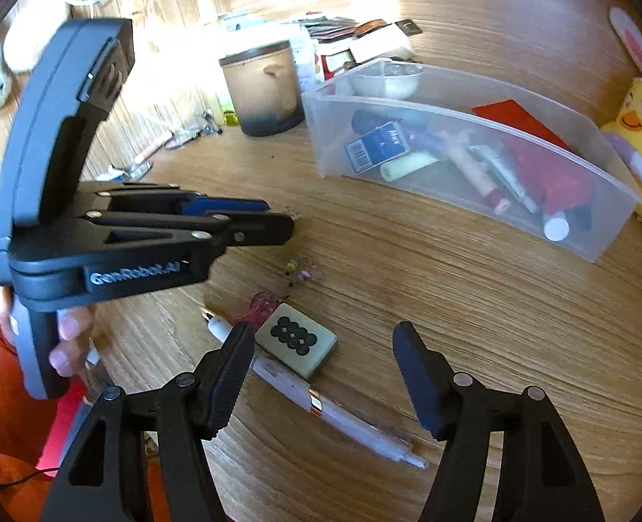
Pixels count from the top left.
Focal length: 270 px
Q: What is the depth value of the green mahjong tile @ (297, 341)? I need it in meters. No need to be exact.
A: Approximately 0.12 meters.
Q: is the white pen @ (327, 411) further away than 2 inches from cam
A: Yes.
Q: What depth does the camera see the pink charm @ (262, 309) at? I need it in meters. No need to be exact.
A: Approximately 0.15 meters.
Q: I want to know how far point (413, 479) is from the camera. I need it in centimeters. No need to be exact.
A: Approximately 8 centimeters.
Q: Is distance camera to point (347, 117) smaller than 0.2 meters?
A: Yes.
